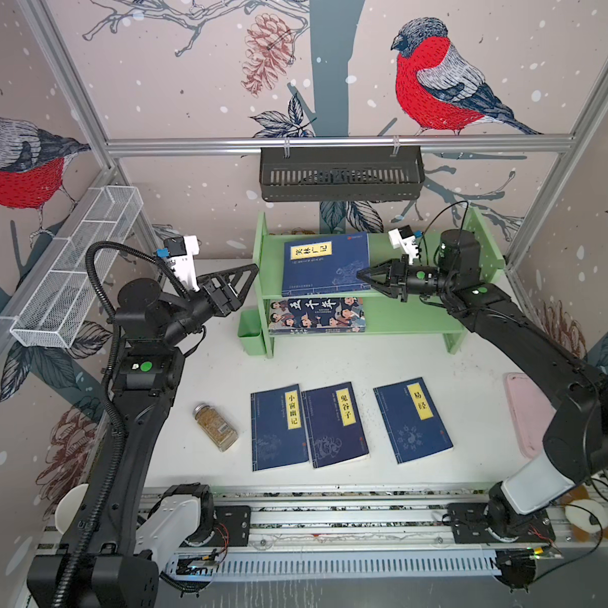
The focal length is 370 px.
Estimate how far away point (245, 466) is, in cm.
82.7
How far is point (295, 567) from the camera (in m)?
0.705
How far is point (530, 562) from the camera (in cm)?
71.2
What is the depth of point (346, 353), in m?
0.998
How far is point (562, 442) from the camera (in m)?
0.472
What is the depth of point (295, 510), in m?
0.776
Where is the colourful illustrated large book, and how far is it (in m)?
(300, 315), 0.904 m
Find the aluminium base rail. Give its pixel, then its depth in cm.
(351, 530), 74.8 cm
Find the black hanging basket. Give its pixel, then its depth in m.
(283, 177), 0.948 m
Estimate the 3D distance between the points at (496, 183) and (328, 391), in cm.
75.6
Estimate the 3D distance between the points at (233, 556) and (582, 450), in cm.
64.0
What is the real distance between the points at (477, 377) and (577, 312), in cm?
32.1
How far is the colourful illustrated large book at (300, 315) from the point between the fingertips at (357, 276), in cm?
21.6
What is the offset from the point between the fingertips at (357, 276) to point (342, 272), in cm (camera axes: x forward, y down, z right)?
1.0, -0.8, -3.0
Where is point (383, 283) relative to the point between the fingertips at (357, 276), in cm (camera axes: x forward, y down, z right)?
-4.4, 1.7, 4.6
